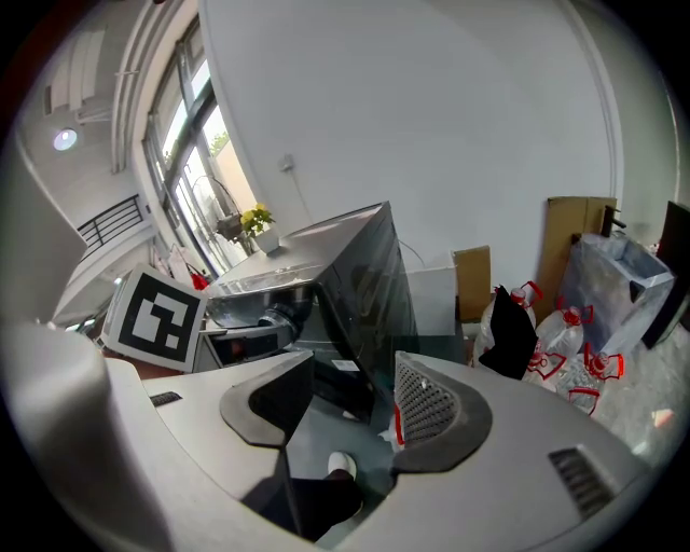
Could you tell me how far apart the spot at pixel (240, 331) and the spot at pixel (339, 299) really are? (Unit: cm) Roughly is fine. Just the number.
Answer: 12
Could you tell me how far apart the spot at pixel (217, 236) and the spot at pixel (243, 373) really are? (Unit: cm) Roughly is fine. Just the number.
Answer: 286
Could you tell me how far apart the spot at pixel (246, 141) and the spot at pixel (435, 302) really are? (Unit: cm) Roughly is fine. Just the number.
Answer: 156
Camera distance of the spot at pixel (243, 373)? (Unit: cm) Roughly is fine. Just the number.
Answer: 7
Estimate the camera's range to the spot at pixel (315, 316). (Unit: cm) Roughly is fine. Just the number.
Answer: 20
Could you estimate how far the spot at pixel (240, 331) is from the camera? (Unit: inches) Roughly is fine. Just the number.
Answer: 5
